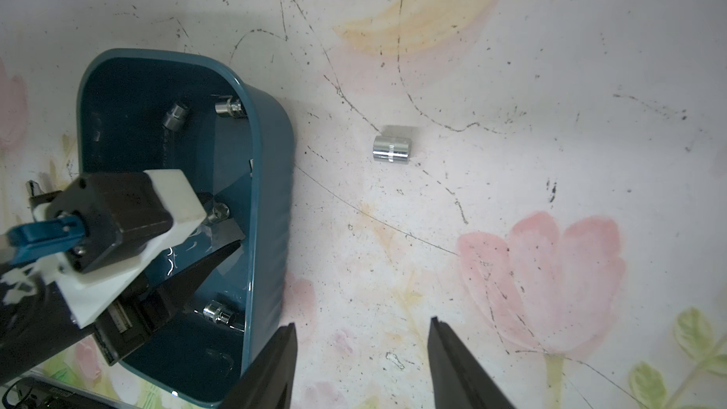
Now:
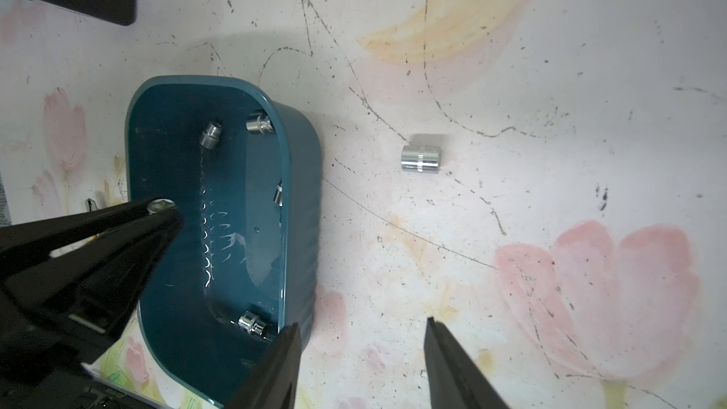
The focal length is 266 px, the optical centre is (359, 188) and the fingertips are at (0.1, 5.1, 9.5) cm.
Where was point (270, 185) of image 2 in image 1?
[239, 171]
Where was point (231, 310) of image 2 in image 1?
[195, 300]
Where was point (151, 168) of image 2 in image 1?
[107, 149]
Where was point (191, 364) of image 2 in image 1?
[152, 356]
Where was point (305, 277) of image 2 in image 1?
[274, 265]
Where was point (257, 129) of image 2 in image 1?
[227, 112]
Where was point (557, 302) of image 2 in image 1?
[510, 285]
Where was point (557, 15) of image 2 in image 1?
[520, 20]
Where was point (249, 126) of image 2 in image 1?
[218, 109]
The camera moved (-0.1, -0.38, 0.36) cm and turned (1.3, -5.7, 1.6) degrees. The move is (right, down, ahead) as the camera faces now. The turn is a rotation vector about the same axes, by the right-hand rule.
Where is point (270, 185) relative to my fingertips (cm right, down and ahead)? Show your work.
Same point in image 1: (239, 171)
Lens distortion: small
With the camera's turn undone = (239, 171) rotated by (-1.3, 5.7, -1.6) degrees = (269, 180)
Disparity in y = 180 − 185 = -5 px, too small to triangulate
Estimated depth ≈ 25.0 cm
Right of the camera = (x − centre x) × depth / focal length = (270 − 359) × 25.0 / 266 = -8.4 cm
Down from the camera = (y − centre y) × depth / focal length = (185 − 188) × 25.0 / 266 = -0.3 cm
Offset = (right, down, depth) − fingertips = (-8.4, -0.3, 25.0) − (0.1, 5.1, 9.5) = (-8.5, -5.4, 15.5) cm
If I closed now, would that point be between the fingertips? no
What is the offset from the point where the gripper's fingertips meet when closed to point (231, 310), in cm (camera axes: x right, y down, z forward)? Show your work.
Same point in image 1: (195, 300)
Lens distortion: small
With the camera's turn undone = (195, 300) rotated by (-1.3, 5.7, -1.6) degrees = (231, 305)
Disparity in y = 305 − 310 = -5 px, too small to triangulate
Estimated depth ≈ 29.0 cm
Right of the camera ≈ -14.0 cm
Down from the camera ≈ 12.4 cm
Offset = (right, down, depth) − fingertips = (-14.0, 12.4, 29.0) − (0.1, 5.1, 9.5) = (-14.1, 7.3, 19.5) cm
If I closed now, would that point be between the fingertips? no
